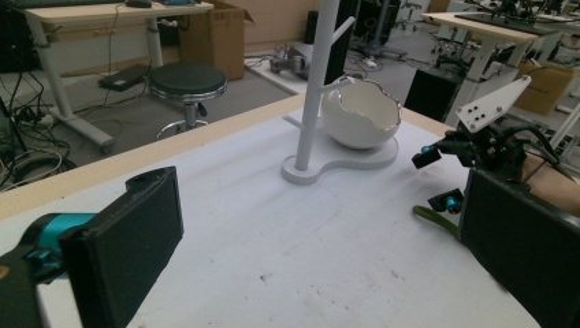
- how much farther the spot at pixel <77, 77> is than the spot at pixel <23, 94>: 41cm
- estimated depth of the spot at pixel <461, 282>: 33cm
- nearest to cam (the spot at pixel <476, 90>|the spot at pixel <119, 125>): the spot at pixel <119, 125>
